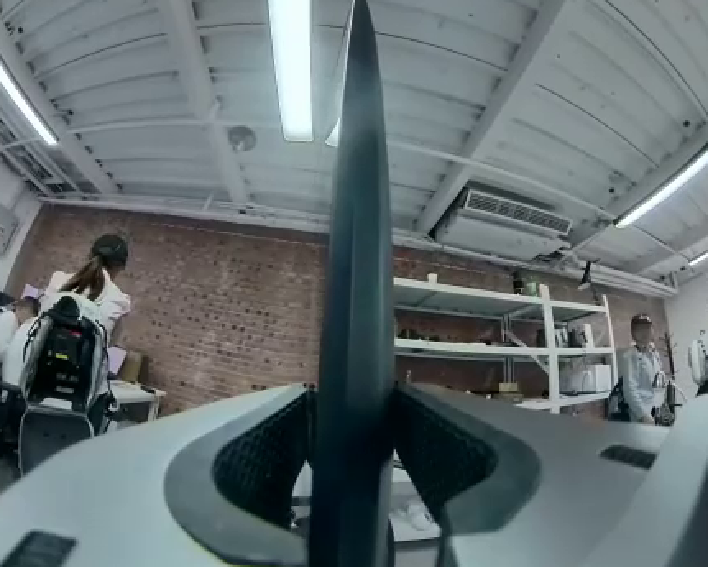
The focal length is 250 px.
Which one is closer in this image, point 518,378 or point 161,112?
point 161,112

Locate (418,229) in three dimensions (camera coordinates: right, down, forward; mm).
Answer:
(700, -587, 2616)

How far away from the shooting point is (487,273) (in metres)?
2.589

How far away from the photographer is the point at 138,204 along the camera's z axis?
221.5 centimetres

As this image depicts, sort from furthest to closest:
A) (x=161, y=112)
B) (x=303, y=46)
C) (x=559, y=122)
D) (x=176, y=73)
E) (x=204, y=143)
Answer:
(x=204, y=143), (x=161, y=112), (x=559, y=122), (x=176, y=73), (x=303, y=46)

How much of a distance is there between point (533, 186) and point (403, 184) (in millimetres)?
1260

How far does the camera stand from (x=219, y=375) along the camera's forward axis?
1.931 metres

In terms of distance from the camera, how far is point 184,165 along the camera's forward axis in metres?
2.103

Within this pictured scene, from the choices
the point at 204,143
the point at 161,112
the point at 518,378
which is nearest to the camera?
the point at 161,112

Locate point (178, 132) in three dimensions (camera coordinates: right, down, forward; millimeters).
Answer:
(-1581, -1344, 1705)

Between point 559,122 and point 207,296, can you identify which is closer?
point 559,122

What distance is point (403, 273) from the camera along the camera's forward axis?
2449 mm

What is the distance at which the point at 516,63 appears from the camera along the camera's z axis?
0.989m

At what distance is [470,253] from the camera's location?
2.458m

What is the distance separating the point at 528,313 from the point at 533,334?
398 mm

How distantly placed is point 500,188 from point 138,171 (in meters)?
3.940

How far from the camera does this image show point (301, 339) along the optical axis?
2.123 m

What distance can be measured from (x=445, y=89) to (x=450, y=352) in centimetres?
182.3

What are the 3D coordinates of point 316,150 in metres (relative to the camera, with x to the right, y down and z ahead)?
(-0.316, -1.121, 1.904)

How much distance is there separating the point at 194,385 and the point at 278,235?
1614 mm

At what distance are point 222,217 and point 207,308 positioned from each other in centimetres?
95.3

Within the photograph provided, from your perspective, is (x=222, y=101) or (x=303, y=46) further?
(x=222, y=101)

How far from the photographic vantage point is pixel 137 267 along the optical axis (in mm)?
2099
